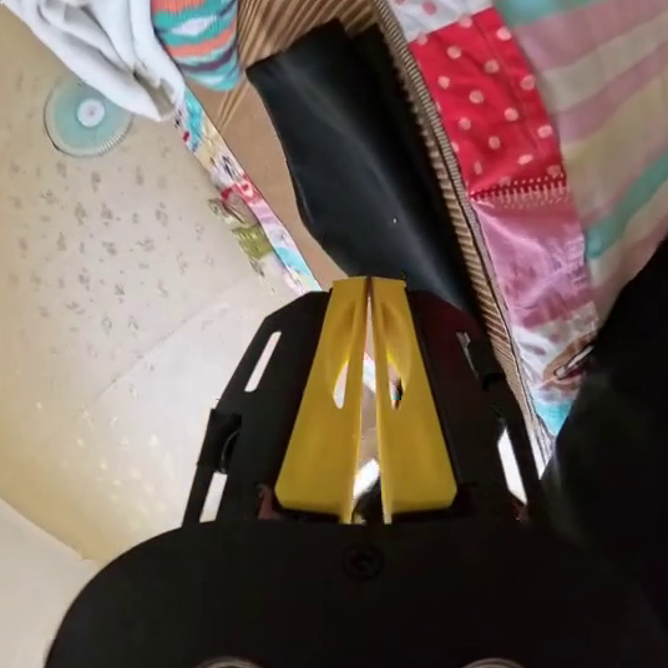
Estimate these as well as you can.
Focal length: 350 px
1. Please report the distance between the lens and the point at (524,8). Use cm. Digits only.
10
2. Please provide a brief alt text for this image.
A gripper with yellow fingers is held above a cardboard box containing folded black fabric, beside colourful patterned cloth.
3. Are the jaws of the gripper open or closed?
The gripper is closed, or very nearly so.
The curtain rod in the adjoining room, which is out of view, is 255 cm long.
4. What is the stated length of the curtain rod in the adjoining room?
The stated length of the curtain rod is 255 cm.
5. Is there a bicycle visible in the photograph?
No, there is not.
6. Looking at this photo, is point (195,302) or point (445,258) farther from where the picture was taken?
point (195,302)
